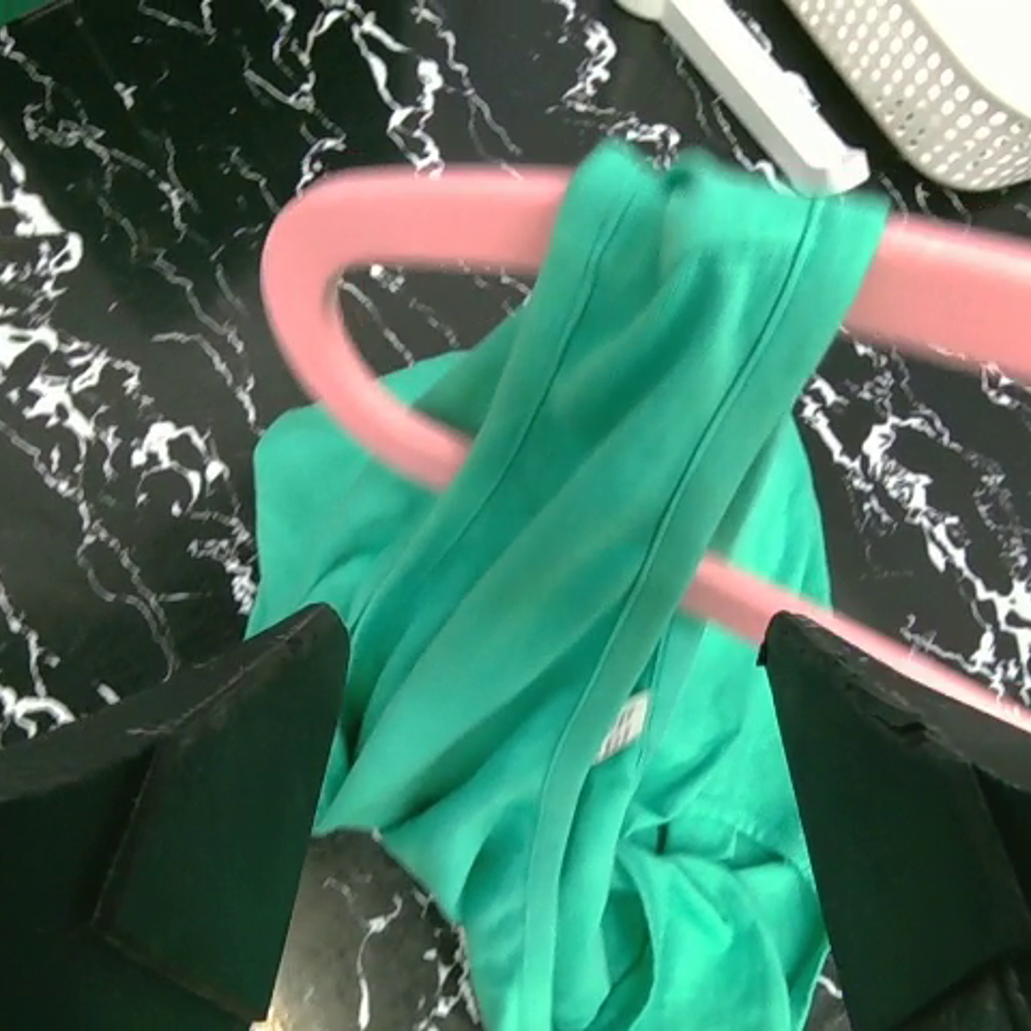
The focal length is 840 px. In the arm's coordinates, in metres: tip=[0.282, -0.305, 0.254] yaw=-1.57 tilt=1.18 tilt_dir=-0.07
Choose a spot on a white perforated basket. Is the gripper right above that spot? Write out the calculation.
White perforated basket: pixel (989, 91)
Where the gripper would land: (468, 729)
Error right in the image ~ 0.242 m
Error up in the image ~ 0.313 m
Image right, in the arm's axes = (cos(yaw), sin(yaw)) = (cos(-1.57), sin(-1.57)) = (0.001, -1.000)
Image up, in the arm's axes = (-sin(yaw), cos(yaw)) = (1.000, 0.001)
Move = error right * image right + error up * image up = 0.242 * (0.001, -1.000) + 0.313 * (1.000, 0.001) = (0.313, -0.242) m
New position = tip + move = (0.282, -0.305) + (0.313, -0.242) = (0.595, -0.547) m
Length of the move = sqrt(0.313**2 + (-0.242)**2) = 0.396 m
Lined up (within 0.02 m)? 0.396 >= 0.02, so no
